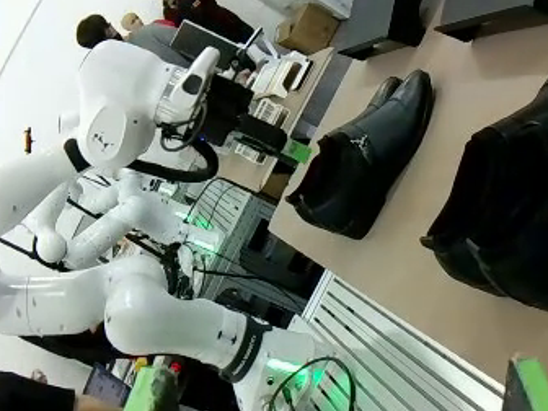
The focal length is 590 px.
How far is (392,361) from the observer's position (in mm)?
872

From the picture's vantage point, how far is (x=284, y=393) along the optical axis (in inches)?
40.67

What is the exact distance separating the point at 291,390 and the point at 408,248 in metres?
0.45

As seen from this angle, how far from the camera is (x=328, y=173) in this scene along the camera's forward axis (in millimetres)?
850

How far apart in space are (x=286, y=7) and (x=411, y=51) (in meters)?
4.40

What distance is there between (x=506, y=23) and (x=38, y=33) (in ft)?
16.22

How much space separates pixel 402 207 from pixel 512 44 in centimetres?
26.3

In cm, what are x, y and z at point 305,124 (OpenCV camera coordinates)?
(11.9, -30.8, 223.5)

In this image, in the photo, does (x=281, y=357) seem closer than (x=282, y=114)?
Yes

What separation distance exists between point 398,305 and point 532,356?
9.13 inches

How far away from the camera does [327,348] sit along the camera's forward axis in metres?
1.06

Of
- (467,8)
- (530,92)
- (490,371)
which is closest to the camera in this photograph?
(490,371)

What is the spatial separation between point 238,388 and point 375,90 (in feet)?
1.98

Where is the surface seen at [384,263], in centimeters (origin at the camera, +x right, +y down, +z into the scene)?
(14.2, 7.5, 75.3)

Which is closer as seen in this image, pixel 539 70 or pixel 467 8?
pixel 539 70

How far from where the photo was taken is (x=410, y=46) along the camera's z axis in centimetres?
100.4

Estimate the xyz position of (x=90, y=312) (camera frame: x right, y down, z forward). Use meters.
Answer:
(-0.318, 0.182, 0.975)

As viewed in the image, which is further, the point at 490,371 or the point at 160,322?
the point at 160,322

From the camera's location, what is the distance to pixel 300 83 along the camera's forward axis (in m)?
2.26

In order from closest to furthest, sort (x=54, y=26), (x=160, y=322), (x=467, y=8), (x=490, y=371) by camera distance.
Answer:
1. (x=490, y=371)
2. (x=467, y=8)
3. (x=160, y=322)
4. (x=54, y=26)

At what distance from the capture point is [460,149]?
2.325 feet

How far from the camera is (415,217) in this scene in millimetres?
734

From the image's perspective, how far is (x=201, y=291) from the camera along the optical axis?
6.960 feet
